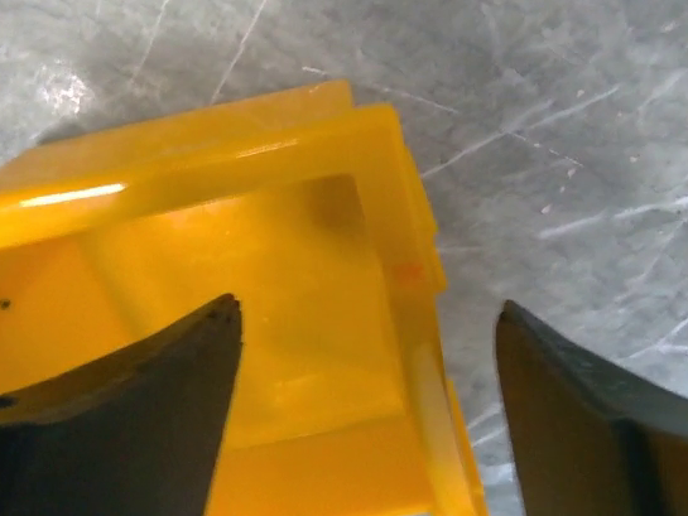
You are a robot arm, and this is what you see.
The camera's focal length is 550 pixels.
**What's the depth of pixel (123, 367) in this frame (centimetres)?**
9.6 centimeters

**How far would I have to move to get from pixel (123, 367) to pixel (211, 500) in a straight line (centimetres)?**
15.4 centimeters

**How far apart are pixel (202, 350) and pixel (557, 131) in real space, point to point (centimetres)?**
13.3 centimeters

